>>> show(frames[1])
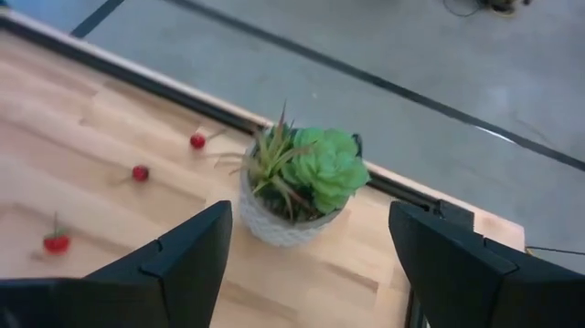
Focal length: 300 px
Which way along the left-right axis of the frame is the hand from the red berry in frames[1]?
right
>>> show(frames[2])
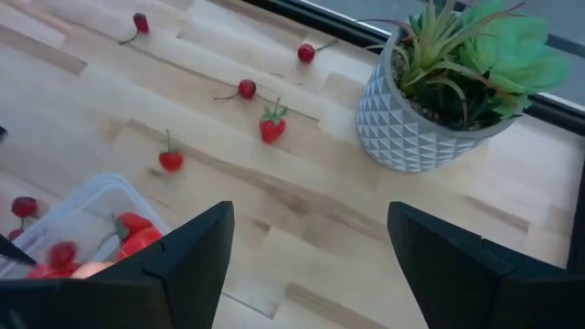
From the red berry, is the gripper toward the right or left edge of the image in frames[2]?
right
